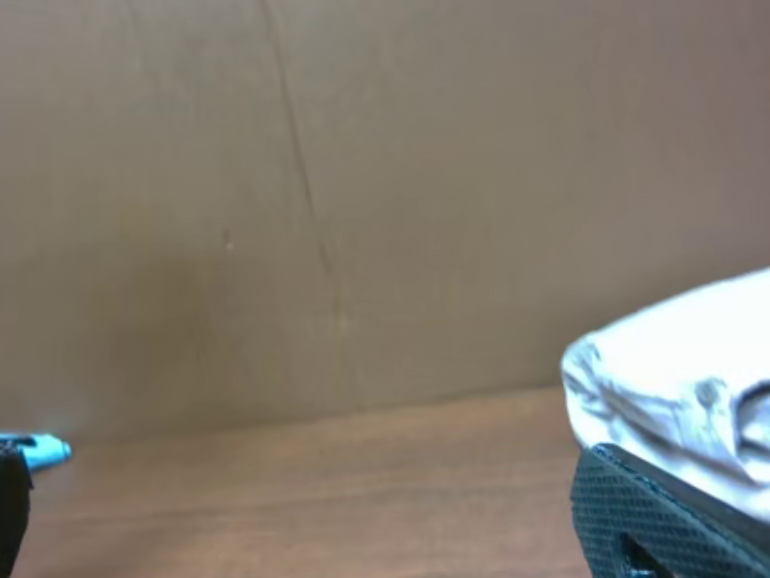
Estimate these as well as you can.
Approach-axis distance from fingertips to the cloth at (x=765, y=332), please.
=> 10.7 inches
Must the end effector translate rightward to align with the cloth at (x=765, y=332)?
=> yes
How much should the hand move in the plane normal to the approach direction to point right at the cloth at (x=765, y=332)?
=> 12.6 inches to the right and 5.5 inches down
